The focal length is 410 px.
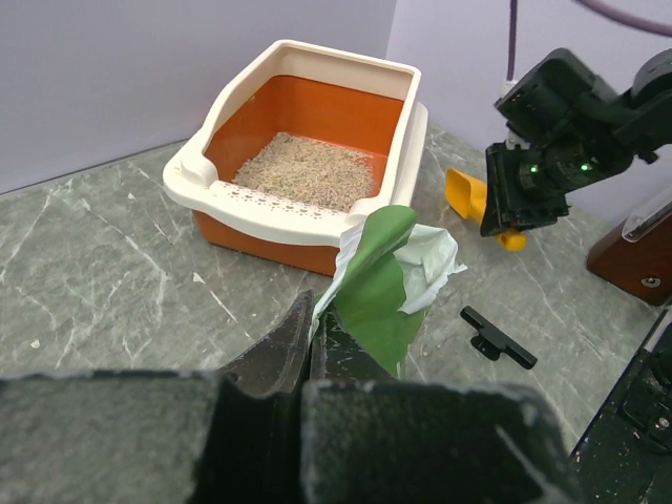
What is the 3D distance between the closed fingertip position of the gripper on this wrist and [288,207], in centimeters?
31.5

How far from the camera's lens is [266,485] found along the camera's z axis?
6.0 centimetres

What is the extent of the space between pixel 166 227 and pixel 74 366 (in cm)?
21.8

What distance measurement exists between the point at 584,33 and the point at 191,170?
636 millimetres

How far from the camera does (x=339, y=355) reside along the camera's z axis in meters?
0.089

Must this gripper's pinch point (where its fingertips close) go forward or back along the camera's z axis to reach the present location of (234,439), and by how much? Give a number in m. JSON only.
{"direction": "back", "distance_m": 0.105}

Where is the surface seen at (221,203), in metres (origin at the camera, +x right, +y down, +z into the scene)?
(-0.122, -0.055, 0.443)

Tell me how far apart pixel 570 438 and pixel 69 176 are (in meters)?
0.741

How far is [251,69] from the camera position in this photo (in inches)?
22.38

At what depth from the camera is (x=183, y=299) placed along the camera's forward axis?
48.3 cm

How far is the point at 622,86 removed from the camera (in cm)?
63.3

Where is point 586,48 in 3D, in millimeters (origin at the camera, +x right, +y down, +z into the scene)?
(400, -327, 646)

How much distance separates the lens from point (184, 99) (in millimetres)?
704

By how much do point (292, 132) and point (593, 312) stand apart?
0.559 meters

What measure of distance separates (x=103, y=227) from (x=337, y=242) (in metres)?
0.338

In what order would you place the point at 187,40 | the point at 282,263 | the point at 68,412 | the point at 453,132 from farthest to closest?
the point at 453,132
the point at 187,40
the point at 282,263
the point at 68,412

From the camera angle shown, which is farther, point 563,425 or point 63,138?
point 63,138

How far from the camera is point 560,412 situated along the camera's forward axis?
1.432ft

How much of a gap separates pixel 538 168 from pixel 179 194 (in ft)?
1.243

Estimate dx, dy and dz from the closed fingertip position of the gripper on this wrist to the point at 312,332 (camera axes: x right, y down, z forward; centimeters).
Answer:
(0.0, 0.2, -4.4)

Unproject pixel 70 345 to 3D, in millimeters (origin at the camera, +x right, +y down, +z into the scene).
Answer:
(-277, 96, 427)

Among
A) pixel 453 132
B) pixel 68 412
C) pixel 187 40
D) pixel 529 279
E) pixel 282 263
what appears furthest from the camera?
pixel 453 132

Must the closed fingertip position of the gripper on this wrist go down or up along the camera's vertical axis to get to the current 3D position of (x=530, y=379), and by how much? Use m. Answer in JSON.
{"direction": "down", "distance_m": 0.123}

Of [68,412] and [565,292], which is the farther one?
[565,292]

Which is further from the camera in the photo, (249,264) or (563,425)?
(249,264)

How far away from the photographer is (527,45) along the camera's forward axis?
708 mm

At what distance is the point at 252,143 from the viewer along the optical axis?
653 mm
